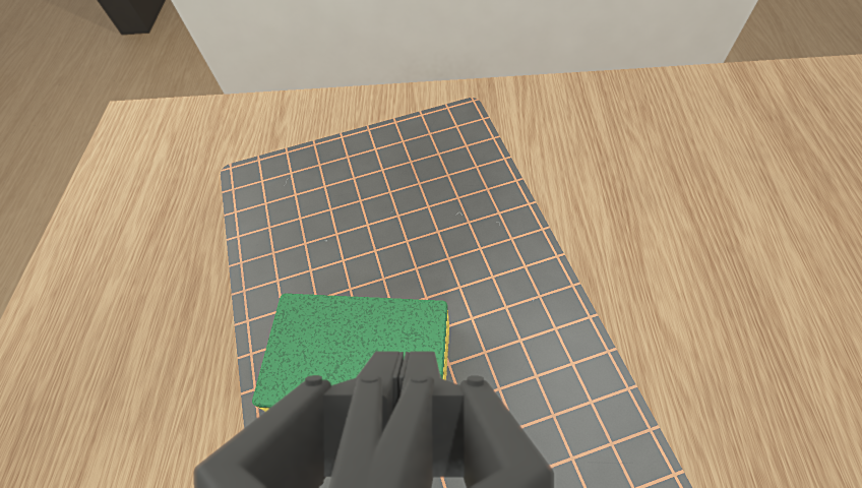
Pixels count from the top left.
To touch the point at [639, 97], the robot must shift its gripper 20.1 centimetres to the right, 17.5 centimetres up and 27.9 centimetres forward.
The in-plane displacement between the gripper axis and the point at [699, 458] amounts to 16.8 centimetres to the right and 8.3 centimetres down.
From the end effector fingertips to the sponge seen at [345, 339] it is 13.1 centimetres.
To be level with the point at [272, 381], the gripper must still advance 10.9 centimetres.
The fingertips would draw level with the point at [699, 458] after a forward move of 11.1 centimetres.
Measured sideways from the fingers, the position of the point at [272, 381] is 8.6 centimetres to the left.
